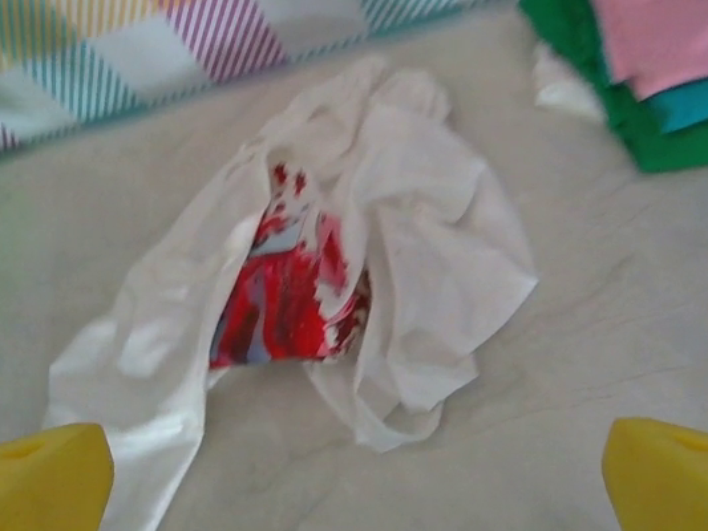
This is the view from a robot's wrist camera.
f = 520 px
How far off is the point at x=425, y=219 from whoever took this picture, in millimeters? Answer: 365 millimeters
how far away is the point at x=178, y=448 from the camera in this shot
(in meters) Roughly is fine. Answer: 0.36 meters
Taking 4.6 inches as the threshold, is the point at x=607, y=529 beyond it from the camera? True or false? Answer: true
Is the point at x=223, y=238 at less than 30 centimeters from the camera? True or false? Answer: false
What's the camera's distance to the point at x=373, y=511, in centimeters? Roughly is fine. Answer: 30 centimeters
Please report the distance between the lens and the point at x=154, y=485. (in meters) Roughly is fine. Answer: 0.35 meters
